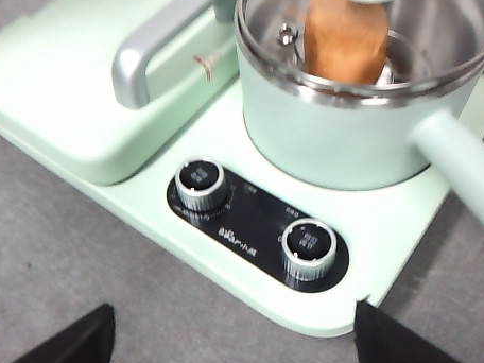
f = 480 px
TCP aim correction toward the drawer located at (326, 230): drawer not found
